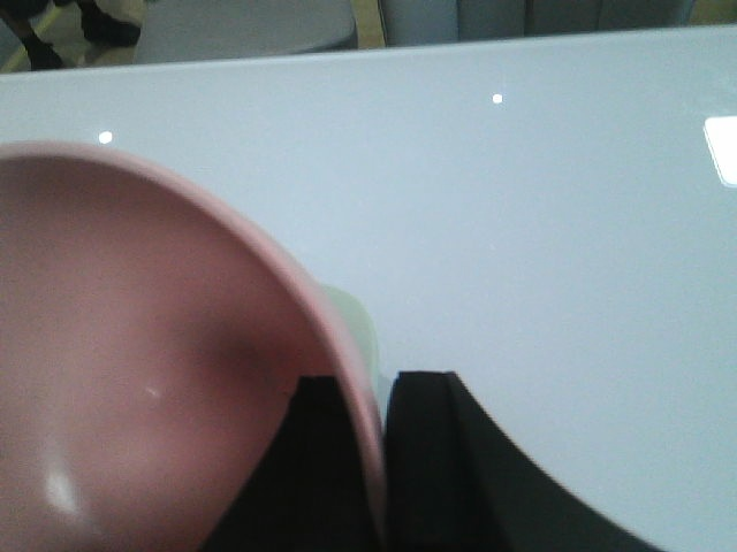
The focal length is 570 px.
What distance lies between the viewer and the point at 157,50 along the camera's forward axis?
1193 mm

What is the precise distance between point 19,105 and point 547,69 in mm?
506

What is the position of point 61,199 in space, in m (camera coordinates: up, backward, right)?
(0.014, -0.129, -0.068)

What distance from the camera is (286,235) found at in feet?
1.371

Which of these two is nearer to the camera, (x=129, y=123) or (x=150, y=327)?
(x=150, y=327)

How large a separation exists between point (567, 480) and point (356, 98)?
13.73 inches

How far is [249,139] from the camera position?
1.603 ft

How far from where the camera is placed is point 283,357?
0.148 meters

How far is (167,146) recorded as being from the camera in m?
0.497

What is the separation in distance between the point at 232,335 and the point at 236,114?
0.398 meters

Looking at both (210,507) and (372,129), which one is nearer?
(210,507)

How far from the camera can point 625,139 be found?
0.430m

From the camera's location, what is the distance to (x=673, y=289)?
13.90 inches

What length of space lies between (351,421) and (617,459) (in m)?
0.256

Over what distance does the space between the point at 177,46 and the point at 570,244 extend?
1.059m

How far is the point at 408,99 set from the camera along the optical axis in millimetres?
493

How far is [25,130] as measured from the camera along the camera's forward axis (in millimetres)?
540

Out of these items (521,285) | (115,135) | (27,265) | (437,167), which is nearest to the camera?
(27,265)

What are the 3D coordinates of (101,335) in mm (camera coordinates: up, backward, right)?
(-19, -153, -71)

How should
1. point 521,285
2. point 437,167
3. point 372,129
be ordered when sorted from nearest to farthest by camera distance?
point 521,285, point 437,167, point 372,129

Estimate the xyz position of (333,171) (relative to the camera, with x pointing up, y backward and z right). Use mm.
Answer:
(73, -452, -26)

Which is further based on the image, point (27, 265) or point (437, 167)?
point (437, 167)

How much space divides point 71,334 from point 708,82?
492mm
